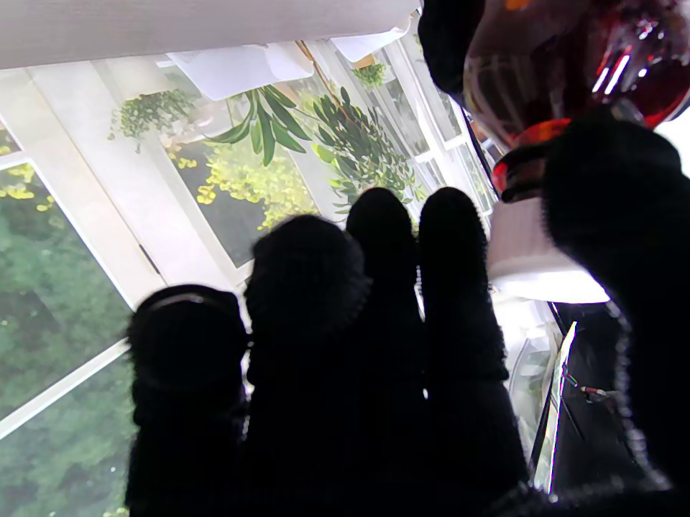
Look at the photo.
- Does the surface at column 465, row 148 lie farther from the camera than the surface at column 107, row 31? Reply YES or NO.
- YES
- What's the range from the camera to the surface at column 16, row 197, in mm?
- 375 mm
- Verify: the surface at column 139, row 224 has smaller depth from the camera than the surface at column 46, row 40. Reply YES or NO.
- NO
